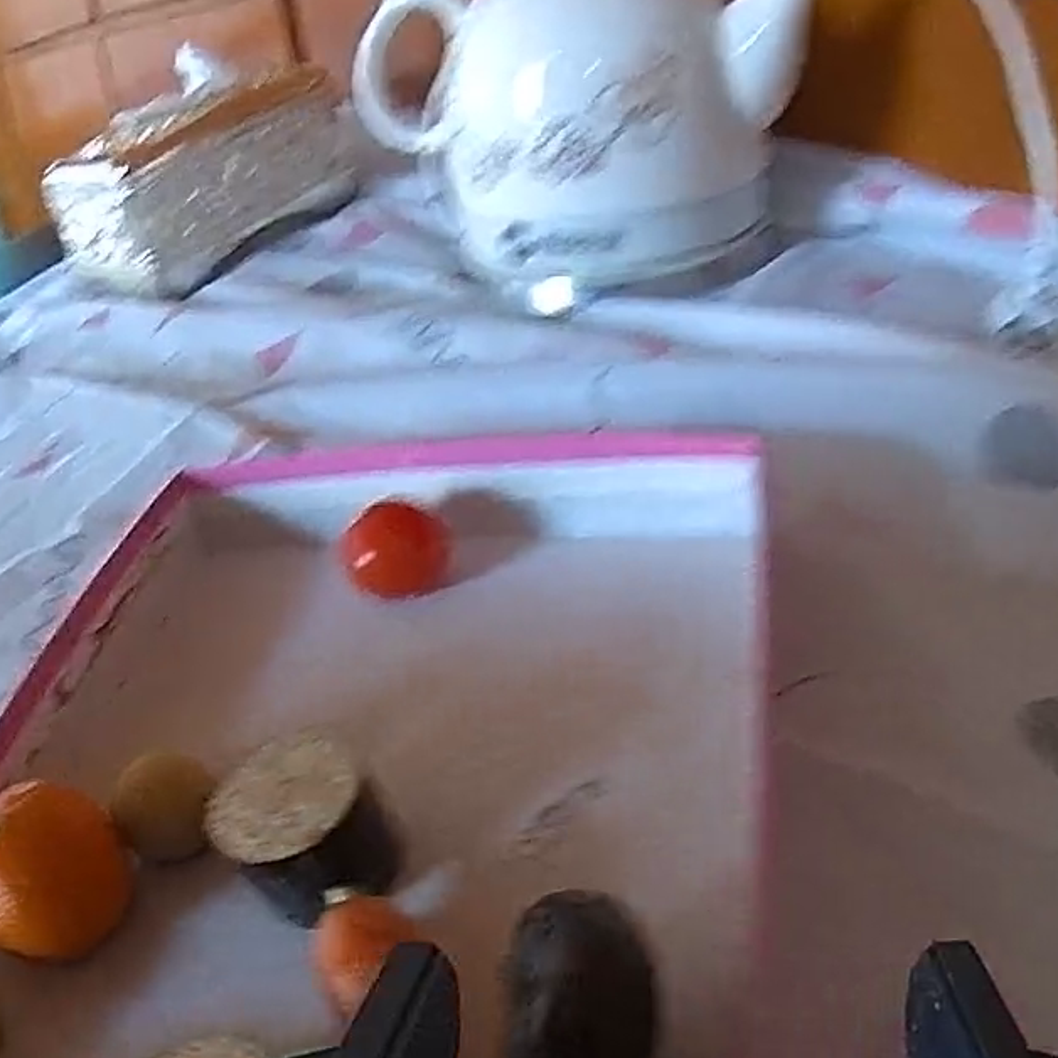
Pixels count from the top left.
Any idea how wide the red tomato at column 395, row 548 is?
approximately 3.2 centimeters
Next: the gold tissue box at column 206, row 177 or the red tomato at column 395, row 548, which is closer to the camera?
the red tomato
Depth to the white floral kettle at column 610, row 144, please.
approximately 38.5 centimeters
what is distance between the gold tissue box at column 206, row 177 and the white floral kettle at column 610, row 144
approximately 28.5 centimeters
